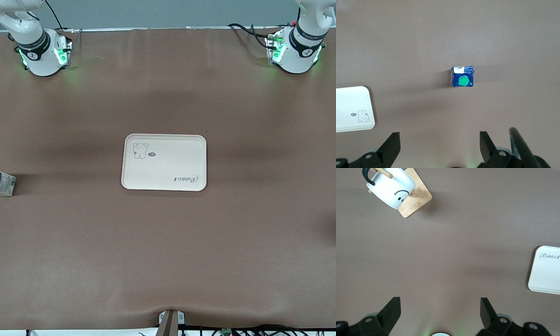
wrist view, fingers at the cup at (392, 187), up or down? up
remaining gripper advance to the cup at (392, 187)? 175mm
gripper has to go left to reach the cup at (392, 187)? yes
